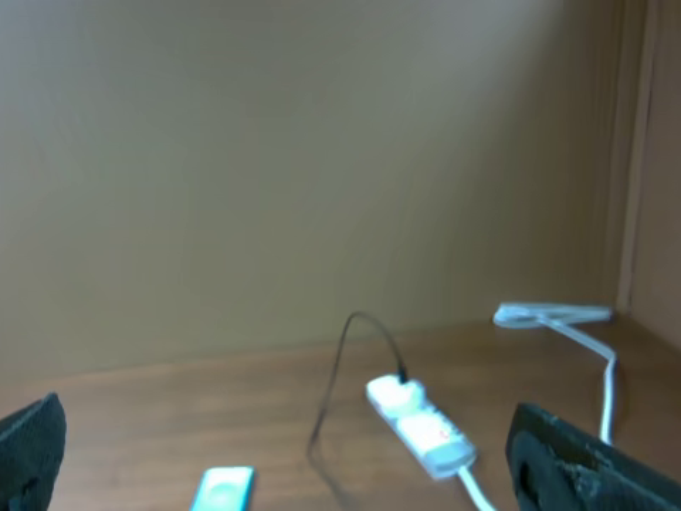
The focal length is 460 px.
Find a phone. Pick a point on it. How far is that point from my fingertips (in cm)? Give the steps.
Where the fingertips would meet: at (285, 423), depth ≈ 9.5 cm
Phone: at (226, 484), depth ≈ 63.1 cm
Ahead = object depth − fingertip depth = 63.1 − 9.5 = 53.6 cm
Right of the fingertips ≈ -8.2 cm
Down from the fingertips ≈ 28.2 cm
Straight-line distance = √(ahead² + right² + down²) = √(53.6² + (-8.2)² + 28.2²) = 61.1 cm
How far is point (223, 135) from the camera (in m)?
0.834
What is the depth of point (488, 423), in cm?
66.9
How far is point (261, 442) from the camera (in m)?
0.707
